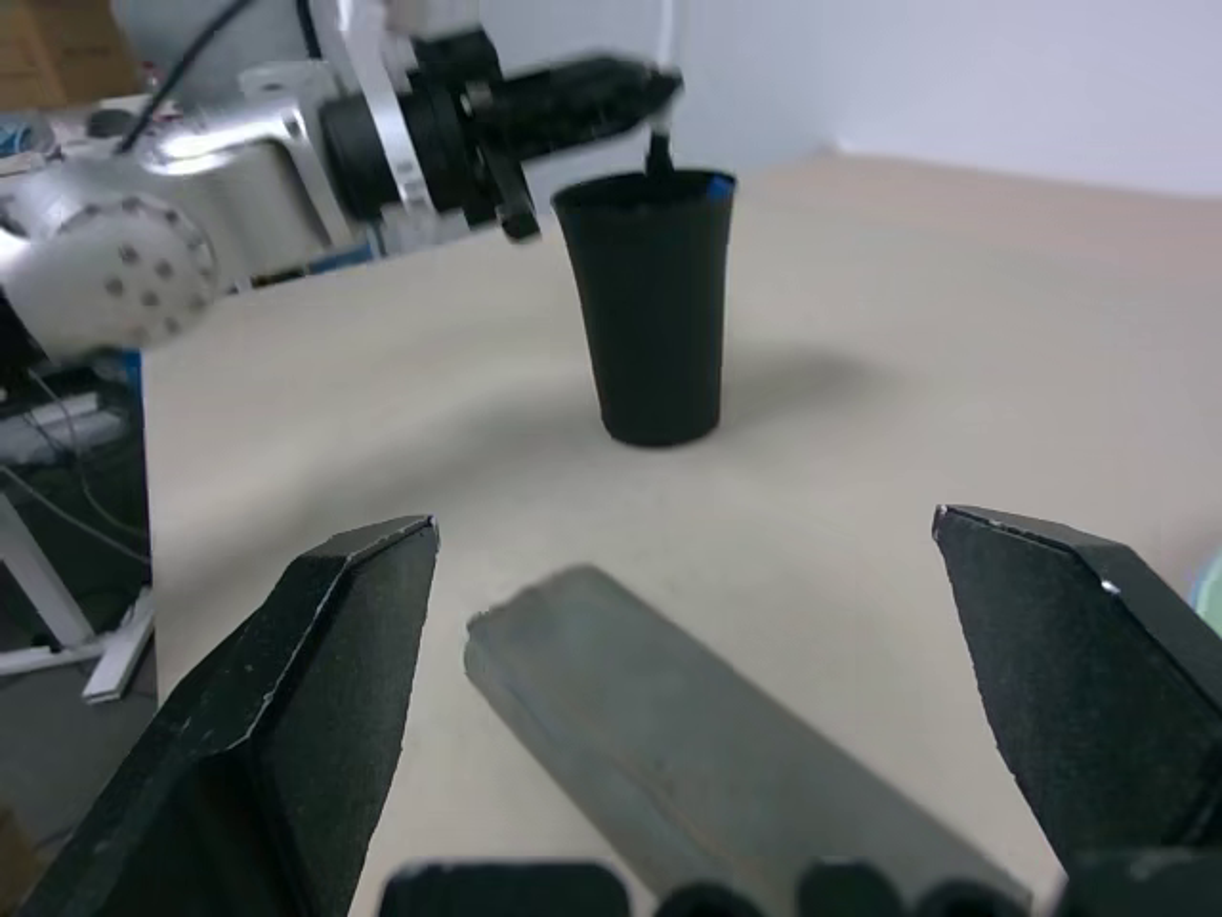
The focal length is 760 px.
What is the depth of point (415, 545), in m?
0.095
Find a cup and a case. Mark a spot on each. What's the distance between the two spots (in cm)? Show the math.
Cup: pixel (653, 308), depth ~ 29.9 cm
Case: pixel (707, 755), depth ~ 17.7 cm
Difference across the image ~ 12.8 cm
Depth difference = 29.9 - 17.7 = 12.2 cm
Straight-line distance = sqrt(difference across the image**2 + depth difference**2) = sqrt(12.8**2 + 12.2**2) = 17.7 cm
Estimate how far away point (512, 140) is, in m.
0.270
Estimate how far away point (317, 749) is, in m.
0.067
